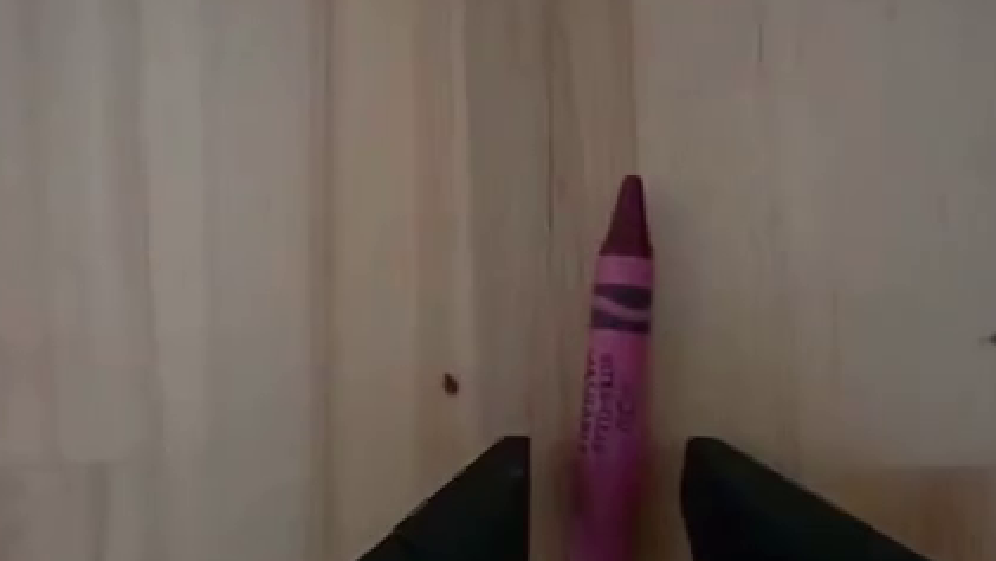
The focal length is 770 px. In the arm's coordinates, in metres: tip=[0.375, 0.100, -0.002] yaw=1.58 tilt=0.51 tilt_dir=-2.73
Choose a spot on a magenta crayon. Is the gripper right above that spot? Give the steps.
Magenta crayon: at (611, 360)
Going straight down, the gripper lands at: (617, 476)
Gap right in the picture: about 0.000 m
Gap up in the picture: about 0.016 m
Picture right, in the arm's axes = (cos(yaw), sin(yaw)) = (cos(1.58), sin(1.58)) = (-0.009, 1.000)
Picture up, in the arm's axes = (-sin(yaw), cos(yaw)) = (-1.000, -0.009)
Move = gap right * picture right + gap up * picture up = 0.000 * (-0.009, 1.000) + 0.016 * (-1.000, -0.009) = (-0.016, 0.000) m
Target = tip + move = (0.375, 0.100) + (-0.016, 0.000) = (0.359, 0.100) m
Length of the move = sqrt((-0.016)^2 + 0.000^2) = 0.016 m
Lined up (within 0.02 m)? 0.016 < 0.02, so yes
